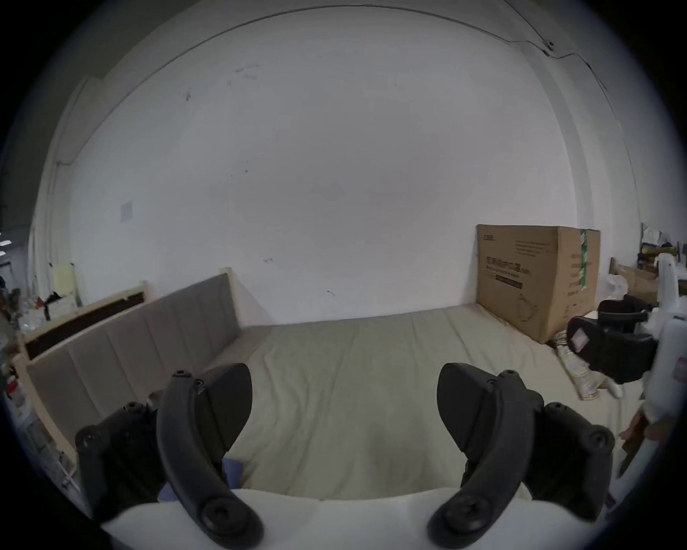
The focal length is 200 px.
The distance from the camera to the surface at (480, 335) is 0.763 metres.
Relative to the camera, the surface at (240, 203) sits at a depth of 1.032 metres.
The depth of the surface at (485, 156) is 0.927 metres.
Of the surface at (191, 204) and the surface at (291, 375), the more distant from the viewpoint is the surface at (191, 204).
